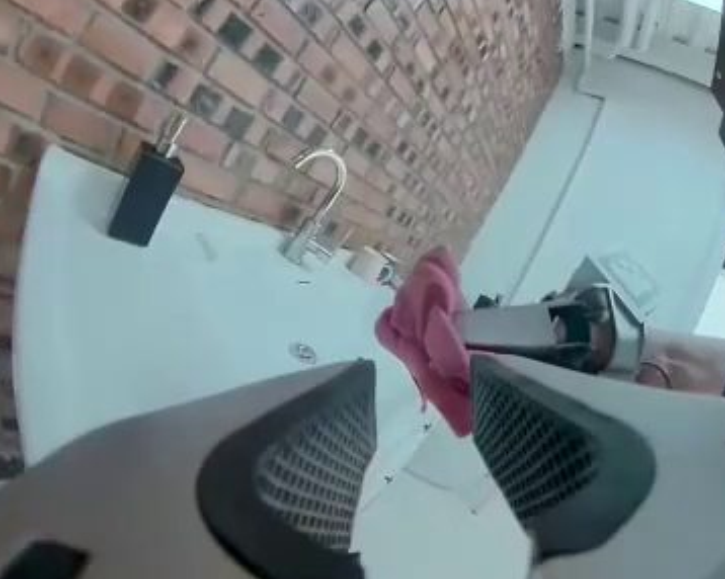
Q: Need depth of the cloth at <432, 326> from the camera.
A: 199 mm
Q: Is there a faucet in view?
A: Yes, a shiny metal one.
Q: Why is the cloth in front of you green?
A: It isn't green; it's pink.
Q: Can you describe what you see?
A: I see a pink cloth near my gripper's jaws with another metallic gripper-like tool beside it, above a white sink with a curved faucet and a dark pump bottle against a brick-patterned wall.
